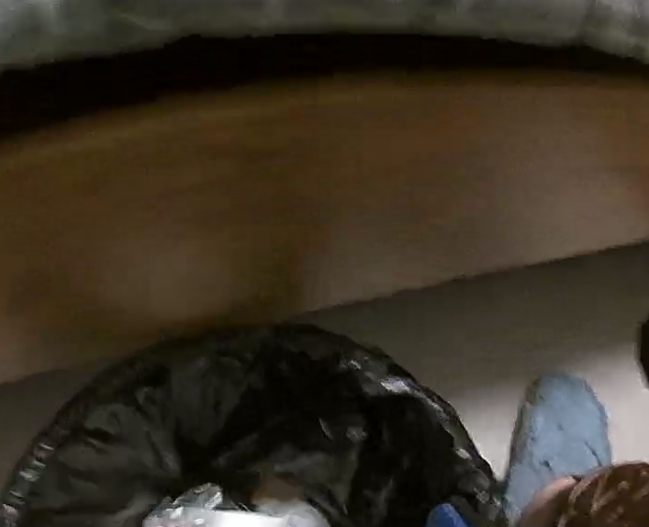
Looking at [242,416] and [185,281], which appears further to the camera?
[242,416]

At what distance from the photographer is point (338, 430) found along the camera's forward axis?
0.333m

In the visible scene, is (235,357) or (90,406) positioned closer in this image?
(90,406)

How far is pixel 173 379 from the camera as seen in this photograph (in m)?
0.298

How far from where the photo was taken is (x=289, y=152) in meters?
0.192

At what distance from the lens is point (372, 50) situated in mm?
181

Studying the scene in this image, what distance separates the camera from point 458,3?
0.131 metres

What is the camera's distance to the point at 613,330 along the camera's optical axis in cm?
66.9

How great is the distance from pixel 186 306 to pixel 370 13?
0.179 metres

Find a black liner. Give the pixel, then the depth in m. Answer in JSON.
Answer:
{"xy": [108, 434], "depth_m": 0.285}

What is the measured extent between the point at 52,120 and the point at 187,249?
0.085 meters

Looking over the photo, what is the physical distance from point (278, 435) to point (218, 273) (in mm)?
157

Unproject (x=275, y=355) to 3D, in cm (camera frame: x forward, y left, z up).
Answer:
(30.8, 2.7, -5.1)

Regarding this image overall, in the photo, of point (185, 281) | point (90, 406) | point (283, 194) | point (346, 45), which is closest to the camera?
point (346, 45)

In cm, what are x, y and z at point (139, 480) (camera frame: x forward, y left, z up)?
(34.3, 12.1, -14.5)

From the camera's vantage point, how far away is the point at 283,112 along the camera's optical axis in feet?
0.569

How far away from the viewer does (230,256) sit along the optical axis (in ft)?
0.784
